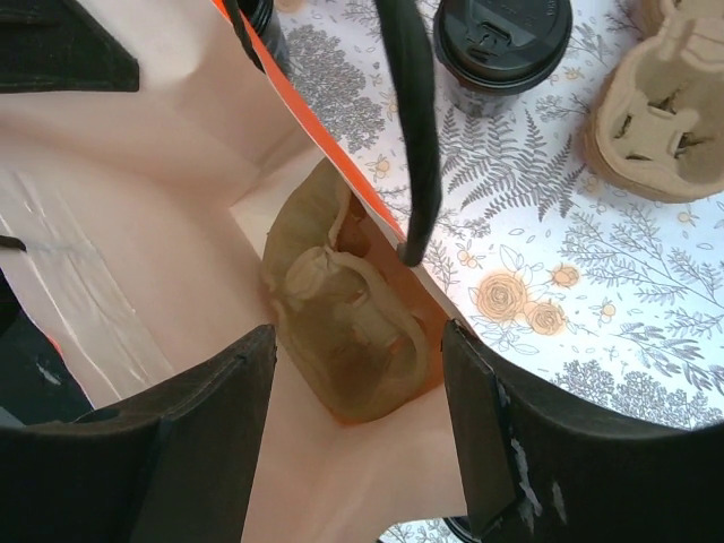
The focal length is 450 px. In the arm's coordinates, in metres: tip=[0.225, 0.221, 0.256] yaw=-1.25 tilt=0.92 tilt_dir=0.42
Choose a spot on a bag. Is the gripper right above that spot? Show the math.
Bag: pixel (144, 197)
Spot straight below the gripper: (396, 311)
Gap right in the image ≈ -0.135 m
Gap up in the image ≈ 0.068 m
Image right, in the arm's axes = (cos(yaw), sin(yaw)) = (cos(-1.25), sin(-1.25)) = (0.315, -0.949)
Image up, in the arm's axes = (-sin(yaw), cos(yaw)) = (0.949, 0.315)
Move = gap right × image right + gap up × image up = -0.135 × (0.315, -0.949) + 0.068 × (0.949, 0.315) = (0.022, 0.150) m
Target = tip + move = (0.225, 0.221) + (0.022, 0.150) = (0.247, 0.371) m
Distance to move = √(0.022² + 0.150²) = 0.152 m
Lined up (within 0.02 m)? 0.152 ≥ 0.02, so no
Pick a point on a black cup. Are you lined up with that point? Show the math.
Black cup: pixel (499, 48)
Spot straight below the gripper: (396, 311)
Gap right in the image ≈ 0.072 m
Gap up in the image ≈ 0.173 m
Image right, in the arm's axes = (cos(yaw), sin(yaw)) = (cos(-1.25), sin(-1.25)) = (0.315, -0.949)
Image up, in the arm's axes = (-sin(yaw), cos(yaw)) = (0.949, 0.315)
Move = gap right × image right + gap up × image up = 0.072 × (0.315, -0.949) + 0.173 × (0.949, 0.315) = (0.187, -0.014) m
Target = tip + move = (0.225, 0.221) + (0.187, -0.014) = (0.412, 0.207) m
Distance to move = √(0.187² + (-0.014)²) = 0.188 m
Lined up (within 0.02 m)? 0.188 ≥ 0.02, so no
